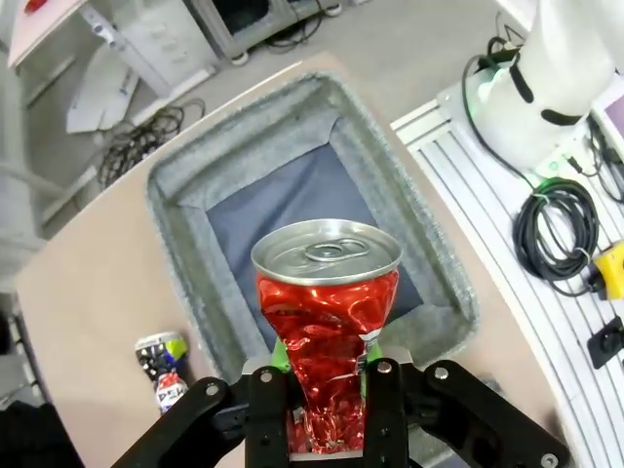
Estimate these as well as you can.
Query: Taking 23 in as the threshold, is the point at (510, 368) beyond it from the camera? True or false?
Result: False
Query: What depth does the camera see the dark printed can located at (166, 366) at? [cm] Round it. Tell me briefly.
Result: The dark printed can located at (166, 366) is at a depth of 33 cm.
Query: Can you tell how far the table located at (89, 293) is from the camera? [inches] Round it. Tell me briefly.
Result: From where the picture was taken, the table located at (89, 293) is about 16 in away.
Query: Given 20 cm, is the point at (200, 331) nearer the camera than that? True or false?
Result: False
